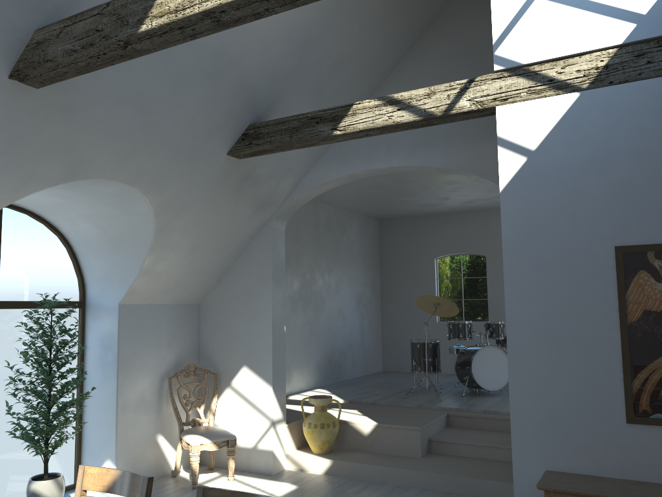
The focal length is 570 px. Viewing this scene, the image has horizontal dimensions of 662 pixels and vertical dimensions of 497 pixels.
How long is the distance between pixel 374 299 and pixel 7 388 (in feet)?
23.0

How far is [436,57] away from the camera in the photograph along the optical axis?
217 inches

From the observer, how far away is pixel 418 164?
18.1ft

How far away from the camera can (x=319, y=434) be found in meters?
6.14

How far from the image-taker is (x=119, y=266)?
562 cm

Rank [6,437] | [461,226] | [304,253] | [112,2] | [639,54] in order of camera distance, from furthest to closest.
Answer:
[461,226] > [304,253] > [6,437] > [639,54] > [112,2]

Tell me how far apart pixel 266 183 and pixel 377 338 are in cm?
589

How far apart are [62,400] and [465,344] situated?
6.89m

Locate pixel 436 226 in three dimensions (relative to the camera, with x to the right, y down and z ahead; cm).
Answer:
(199, -42, 1077)

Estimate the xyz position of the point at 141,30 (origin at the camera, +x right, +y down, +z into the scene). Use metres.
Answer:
(-0.93, -1.07, 2.81)

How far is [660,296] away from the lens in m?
3.35

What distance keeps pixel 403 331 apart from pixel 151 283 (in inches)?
243

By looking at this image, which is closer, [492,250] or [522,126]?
[522,126]

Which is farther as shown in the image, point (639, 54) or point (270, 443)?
point (270, 443)

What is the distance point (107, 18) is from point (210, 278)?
3.81m

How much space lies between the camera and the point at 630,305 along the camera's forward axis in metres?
3.42

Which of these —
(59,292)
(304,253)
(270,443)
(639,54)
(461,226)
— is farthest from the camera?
(461,226)

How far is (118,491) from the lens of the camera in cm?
266

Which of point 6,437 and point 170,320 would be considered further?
point 170,320

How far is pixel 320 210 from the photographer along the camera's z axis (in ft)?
30.6

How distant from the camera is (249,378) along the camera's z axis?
6.27m

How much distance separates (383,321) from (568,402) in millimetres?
7617

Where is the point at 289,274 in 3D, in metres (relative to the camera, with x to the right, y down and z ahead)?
(-0.60, 0.38, 8.41)
